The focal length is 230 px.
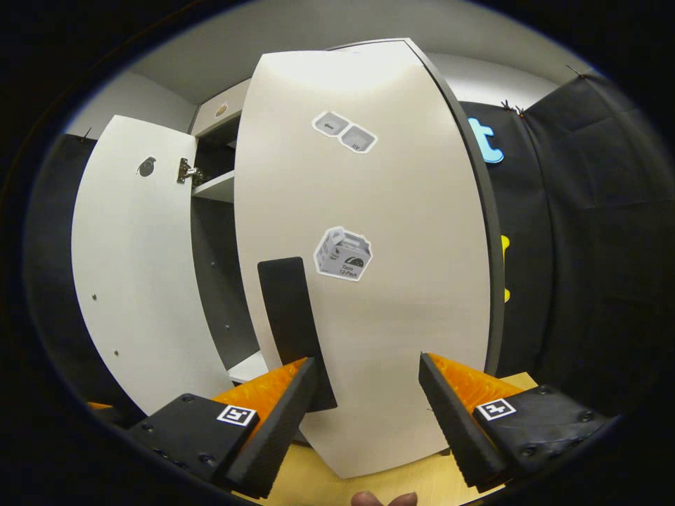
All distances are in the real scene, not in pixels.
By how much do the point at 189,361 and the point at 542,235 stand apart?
126.4cm

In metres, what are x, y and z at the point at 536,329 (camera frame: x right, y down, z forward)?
(0.901, 0.401, 0.674)

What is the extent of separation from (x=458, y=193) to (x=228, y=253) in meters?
0.494

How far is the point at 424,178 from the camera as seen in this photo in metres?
0.228

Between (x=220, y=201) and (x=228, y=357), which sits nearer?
(x=228, y=357)

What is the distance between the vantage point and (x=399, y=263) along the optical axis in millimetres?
235

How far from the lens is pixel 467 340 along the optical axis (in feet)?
0.730

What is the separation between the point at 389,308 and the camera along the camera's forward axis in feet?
0.781

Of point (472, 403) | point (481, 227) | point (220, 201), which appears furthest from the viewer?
point (220, 201)

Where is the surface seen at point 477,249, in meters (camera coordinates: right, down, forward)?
(0.157, -0.006, 0.219)

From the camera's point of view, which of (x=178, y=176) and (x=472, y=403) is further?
(x=178, y=176)

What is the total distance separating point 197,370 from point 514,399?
1.557 feet

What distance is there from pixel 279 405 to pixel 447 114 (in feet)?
1.194

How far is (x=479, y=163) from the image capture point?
0.698 feet

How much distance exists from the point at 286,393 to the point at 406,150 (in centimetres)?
27.9

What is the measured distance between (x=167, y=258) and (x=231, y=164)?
0.332m

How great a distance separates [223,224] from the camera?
1.616 feet

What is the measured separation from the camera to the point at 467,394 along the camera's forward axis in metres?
0.074

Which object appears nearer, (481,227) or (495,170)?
(481,227)

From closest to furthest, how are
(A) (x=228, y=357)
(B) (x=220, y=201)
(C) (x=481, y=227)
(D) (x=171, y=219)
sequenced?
(C) (x=481, y=227)
(D) (x=171, y=219)
(A) (x=228, y=357)
(B) (x=220, y=201)

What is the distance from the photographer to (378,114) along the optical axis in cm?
23.2

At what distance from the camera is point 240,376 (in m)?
0.396

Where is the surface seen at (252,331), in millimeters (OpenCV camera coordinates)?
(-229, 232, 537)
